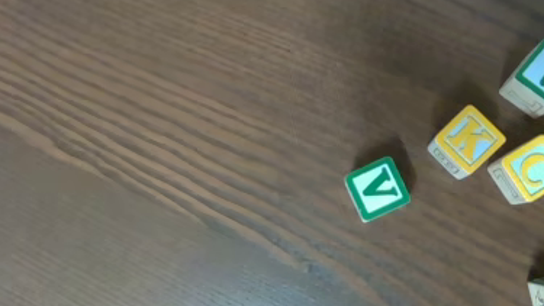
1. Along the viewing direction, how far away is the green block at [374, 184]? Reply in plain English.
That's 28.0 cm.
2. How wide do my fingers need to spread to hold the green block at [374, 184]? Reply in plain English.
About 3.1 cm across.
